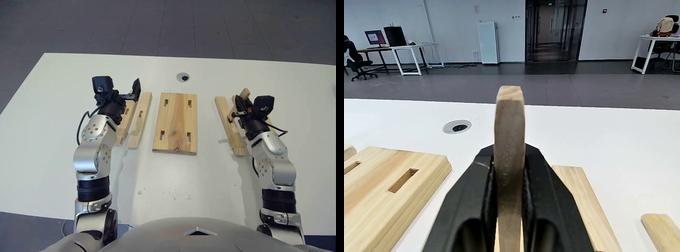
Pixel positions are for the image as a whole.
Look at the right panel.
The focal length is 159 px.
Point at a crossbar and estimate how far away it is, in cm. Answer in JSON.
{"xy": [509, 112], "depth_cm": 6.3}
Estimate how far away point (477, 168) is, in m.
0.07
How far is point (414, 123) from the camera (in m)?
0.35
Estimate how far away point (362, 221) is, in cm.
13.9
